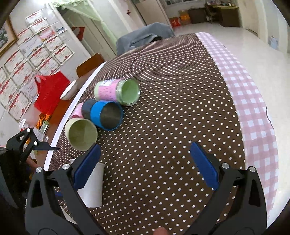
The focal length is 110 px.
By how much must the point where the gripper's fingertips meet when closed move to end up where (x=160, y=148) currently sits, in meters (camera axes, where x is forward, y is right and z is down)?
(0.054, 0.025, 0.024)

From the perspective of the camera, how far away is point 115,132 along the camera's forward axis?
0.251 metres

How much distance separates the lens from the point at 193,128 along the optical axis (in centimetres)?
17.7

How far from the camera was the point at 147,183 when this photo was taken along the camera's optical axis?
15.3cm

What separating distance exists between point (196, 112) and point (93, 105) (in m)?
0.223

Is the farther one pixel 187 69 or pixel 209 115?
pixel 187 69

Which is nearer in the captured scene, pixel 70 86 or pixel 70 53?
pixel 70 86

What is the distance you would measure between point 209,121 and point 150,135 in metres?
0.110

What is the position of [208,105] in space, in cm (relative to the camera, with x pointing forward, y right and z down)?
(18.8, 11.9, -1.4)

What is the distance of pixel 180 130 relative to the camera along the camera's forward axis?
187 millimetres

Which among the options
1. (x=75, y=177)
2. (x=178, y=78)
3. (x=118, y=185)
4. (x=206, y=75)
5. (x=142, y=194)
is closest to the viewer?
(x=75, y=177)

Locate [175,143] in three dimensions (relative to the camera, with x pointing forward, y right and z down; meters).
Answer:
(0.177, 0.051, 0.050)

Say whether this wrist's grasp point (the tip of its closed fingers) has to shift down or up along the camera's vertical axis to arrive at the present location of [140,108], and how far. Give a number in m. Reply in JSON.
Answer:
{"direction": "up", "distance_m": 0.046}

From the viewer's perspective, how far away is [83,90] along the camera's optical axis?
557mm

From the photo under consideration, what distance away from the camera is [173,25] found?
10.771 feet

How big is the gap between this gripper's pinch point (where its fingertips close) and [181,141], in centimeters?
7.5

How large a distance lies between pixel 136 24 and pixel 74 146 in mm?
2921

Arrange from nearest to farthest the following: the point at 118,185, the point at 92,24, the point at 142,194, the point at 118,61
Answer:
the point at 142,194 < the point at 118,185 < the point at 118,61 < the point at 92,24

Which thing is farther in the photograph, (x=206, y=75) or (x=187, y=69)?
(x=187, y=69)

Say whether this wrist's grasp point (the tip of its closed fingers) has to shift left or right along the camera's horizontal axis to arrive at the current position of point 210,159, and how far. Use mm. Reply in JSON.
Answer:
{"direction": "right", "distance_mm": 52}

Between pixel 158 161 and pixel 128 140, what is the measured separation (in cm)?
7.9

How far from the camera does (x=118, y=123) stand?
0.262 m

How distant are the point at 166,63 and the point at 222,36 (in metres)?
2.648

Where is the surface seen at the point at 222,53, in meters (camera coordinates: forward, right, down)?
(0.257, 0.249, -0.195)

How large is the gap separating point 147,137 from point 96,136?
139 mm

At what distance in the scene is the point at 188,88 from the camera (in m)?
0.234

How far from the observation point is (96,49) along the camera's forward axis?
6.649 ft
